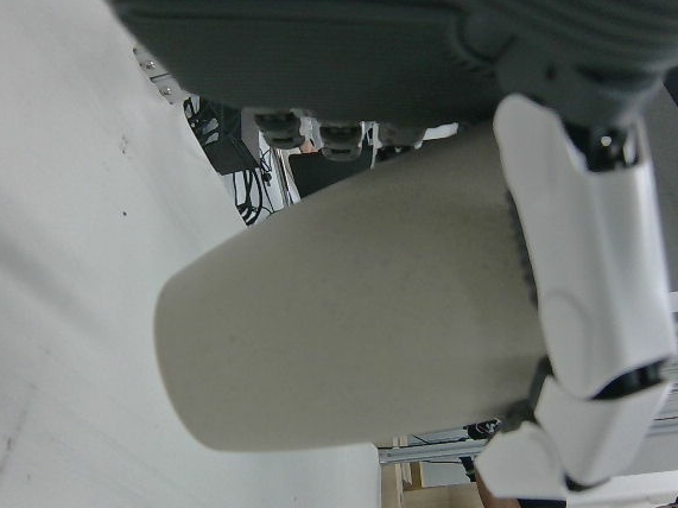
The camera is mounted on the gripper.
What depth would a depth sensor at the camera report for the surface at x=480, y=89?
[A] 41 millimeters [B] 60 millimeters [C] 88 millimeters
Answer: C
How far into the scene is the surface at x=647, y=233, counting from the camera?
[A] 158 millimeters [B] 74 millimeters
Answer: B
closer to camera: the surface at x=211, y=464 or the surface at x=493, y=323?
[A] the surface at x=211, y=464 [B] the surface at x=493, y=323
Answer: B
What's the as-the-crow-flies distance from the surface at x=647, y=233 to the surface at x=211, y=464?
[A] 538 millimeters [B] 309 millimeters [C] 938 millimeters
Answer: A
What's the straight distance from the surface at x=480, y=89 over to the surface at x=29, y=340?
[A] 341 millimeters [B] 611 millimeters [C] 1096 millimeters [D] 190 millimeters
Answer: A
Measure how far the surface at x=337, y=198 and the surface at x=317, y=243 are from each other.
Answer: 12 millimeters.
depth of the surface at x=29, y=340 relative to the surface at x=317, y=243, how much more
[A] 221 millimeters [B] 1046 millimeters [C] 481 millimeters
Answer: A
